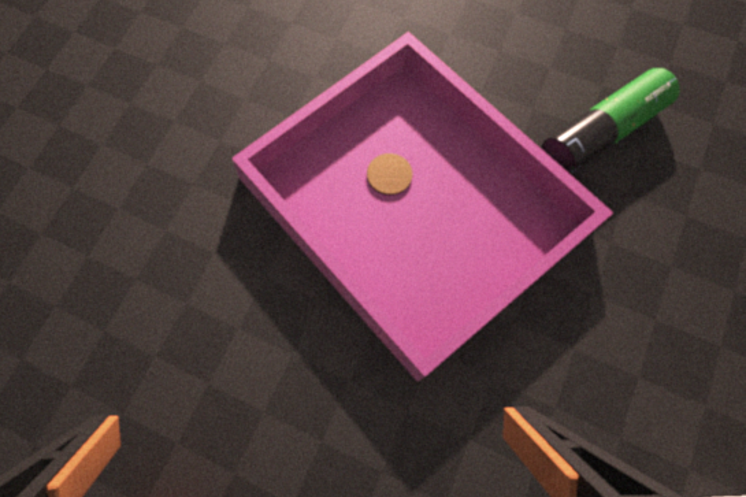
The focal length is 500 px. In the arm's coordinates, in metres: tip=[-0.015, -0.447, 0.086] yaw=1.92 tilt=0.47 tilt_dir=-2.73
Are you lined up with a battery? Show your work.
Battery: pixel (612, 119)
Going straight down, the gripper lands at: (318, 431)
Offset right in the image: about 0.147 m
Offset up in the image: about 0.141 m
Image right, in the arm's axes = (cos(yaw), sin(yaw)) = (cos(1.92), sin(1.92)) = (-0.342, 0.940)
Image up, in the arm's axes = (-sin(yaw), cos(yaw)) = (-0.940, -0.342)
Move = offset right * image right + offset up * image up = 0.147 * (-0.342, 0.940) + 0.141 * (-0.940, -0.342) = (-0.183, 0.090) m
New position = tip + move = (-0.015, -0.447) + (-0.183, 0.090) = (-0.198, -0.357) m
Distance to move = sqrt((-0.183)^2 + 0.090^2) = 0.204 m
Lined up (within 0.02 m)? 0.204 >= 0.02, so no
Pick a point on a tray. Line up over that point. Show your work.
Tray: pixel (430, 227)
Going straight down, the gripper lands at: (318, 431)
Offset right in the image: about 0.058 m
Offset up in the image: about 0.096 m
Image right, in the arm's axes = (cos(yaw), sin(yaw)) = (cos(1.92), sin(1.92)) = (-0.342, 0.940)
Image up, in the arm's axes = (-sin(yaw), cos(yaw)) = (-0.940, -0.342)
Move = offset right * image right + offset up * image up = 0.058 * (-0.342, 0.940) + 0.096 * (-0.940, -0.342) = (-0.110, 0.022) m
New position = tip + move = (-0.015, -0.447) + (-0.110, 0.022) = (-0.125, -0.425) m
Distance to move = sqrt((-0.110)^2 + 0.022^2) = 0.112 m
Lined up to begin with (within 0.02 m)? 0.112 >= 0.02, so no
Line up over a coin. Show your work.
Coin: pixel (389, 174)
Going straight down, the gripper lands at: (318, 431)
Offset right in the image: about 0.040 m
Offset up in the image: about 0.125 m
Image right, in the arm's axes = (cos(yaw), sin(yaw)) = (cos(1.92), sin(1.92)) = (-0.342, 0.940)
Image up, in the arm's axes = (-sin(yaw), cos(yaw)) = (-0.940, -0.342)
Move = offset right * image right + offset up * image up = 0.040 * (-0.342, 0.940) + 0.125 * (-0.940, -0.342) = (-0.131, -0.005) m
New position = tip + move = (-0.015, -0.447) + (-0.131, -0.005) = (-0.146, -0.452) m
Distance to move = sqrt((-0.131)^2 + (-0.005)^2) = 0.131 m
Lined up to begin with (within 0.02 m)? 0.131 >= 0.02, so no
